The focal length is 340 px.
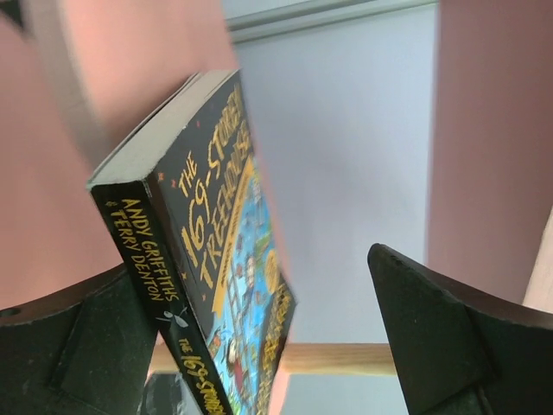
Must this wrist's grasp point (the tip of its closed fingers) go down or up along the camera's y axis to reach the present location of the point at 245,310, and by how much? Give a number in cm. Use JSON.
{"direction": "down", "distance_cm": 3.1}

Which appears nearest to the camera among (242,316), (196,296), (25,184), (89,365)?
(89,365)

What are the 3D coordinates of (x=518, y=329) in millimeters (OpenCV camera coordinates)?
(45, 22, 62)

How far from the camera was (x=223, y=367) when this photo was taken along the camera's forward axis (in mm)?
134

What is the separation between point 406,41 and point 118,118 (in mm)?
453

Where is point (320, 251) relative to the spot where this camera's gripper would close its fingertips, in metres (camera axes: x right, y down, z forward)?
(0.064, 0.039, 0.340)

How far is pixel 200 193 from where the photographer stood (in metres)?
0.120

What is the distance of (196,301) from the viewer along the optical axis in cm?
11.1

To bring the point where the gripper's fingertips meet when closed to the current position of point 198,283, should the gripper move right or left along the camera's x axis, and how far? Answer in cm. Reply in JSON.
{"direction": "left", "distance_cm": 2.5}

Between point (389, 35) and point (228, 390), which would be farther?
point (389, 35)

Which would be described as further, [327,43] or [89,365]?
[327,43]

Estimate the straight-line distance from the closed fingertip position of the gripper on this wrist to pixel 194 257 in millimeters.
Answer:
45

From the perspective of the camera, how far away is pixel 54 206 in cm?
28.6

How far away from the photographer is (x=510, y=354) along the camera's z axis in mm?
65

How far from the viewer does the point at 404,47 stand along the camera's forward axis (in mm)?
459

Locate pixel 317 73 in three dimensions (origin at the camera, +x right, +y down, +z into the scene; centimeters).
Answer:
(5.8, -19.8, 48.7)

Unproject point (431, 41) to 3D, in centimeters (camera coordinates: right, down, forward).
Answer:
(20.8, -23.0, 45.1)

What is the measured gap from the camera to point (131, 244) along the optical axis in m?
0.095

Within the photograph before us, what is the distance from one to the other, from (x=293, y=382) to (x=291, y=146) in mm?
349

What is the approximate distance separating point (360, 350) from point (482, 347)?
0.275m

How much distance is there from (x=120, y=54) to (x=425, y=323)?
0.475 feet

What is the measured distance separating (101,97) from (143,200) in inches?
2.22

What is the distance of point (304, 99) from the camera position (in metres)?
0.493

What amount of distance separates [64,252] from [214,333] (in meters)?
0.229

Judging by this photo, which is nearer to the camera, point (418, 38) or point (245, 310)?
point (245, 310)

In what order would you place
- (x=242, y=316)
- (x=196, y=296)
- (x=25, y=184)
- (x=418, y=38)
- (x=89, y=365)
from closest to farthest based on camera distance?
1. (x=89, y=365)
2. (x=196, y=296)
3. (x=242, y=316)
4. (x=25, y=184)
5. (x=418, y=38)

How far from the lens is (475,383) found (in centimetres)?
7.6
